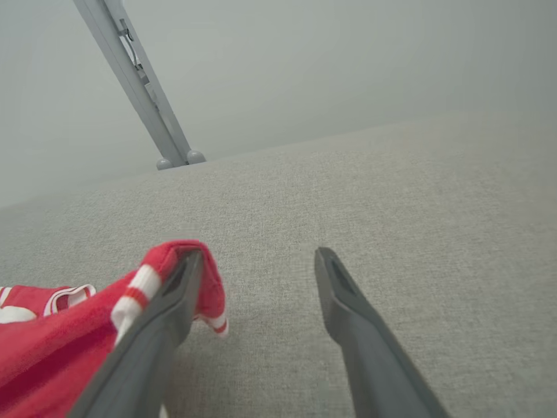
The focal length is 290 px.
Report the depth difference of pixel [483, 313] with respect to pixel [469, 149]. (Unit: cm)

-11.0cm

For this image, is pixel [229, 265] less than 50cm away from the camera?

yes

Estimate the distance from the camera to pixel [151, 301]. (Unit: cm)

7.9cm

